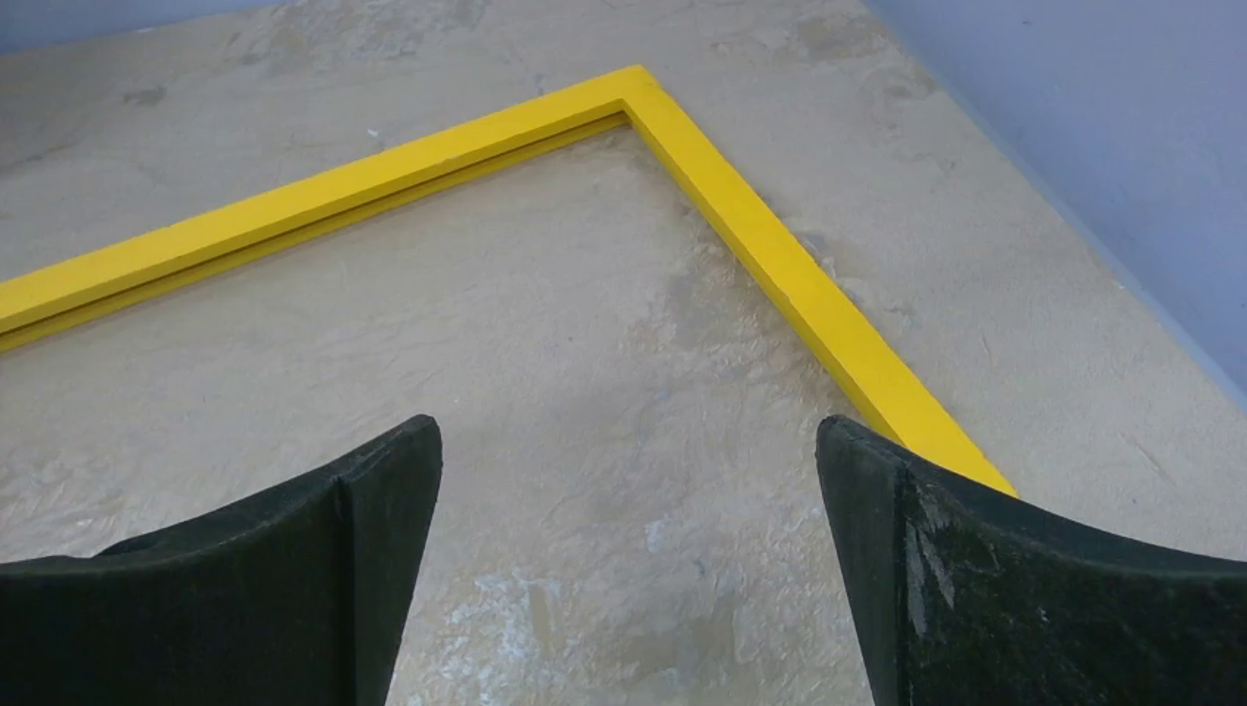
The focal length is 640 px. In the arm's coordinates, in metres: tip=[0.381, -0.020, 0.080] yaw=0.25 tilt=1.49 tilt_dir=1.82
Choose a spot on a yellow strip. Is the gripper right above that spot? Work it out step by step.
Yellow strip: at (140, 268)
Going straight down, the gripper lands at: (641, 535)
Error right in the picture ~ -0.204 m
Error up in the picture ~ 0.106 m
Picture right, in the arm's axes = (cos(yaw), sin(yaw)) = (cos(0.25), sin(0.25)) = (0.969, 0.247)
Picture up, in the arm's axes = (-sin(yaw), cos(yaw)) = (-0.247, 0.969)
Move = error right * picture right + error up * picture up = -0.204 * (0.969, 0.247) + 0.106 * (-0.247, 0.969) = (-0.224, 0.052) m
Target = tip + move = (0.381, -0.020) + (-0.224, 0.052) = (0.157, 0.032) m
Length of the move = sqrt((-0.224)**2 + 0.052**2) = 0.230 m
Lined up (within 0.02 m)? 0.230 >= 0.02, so no
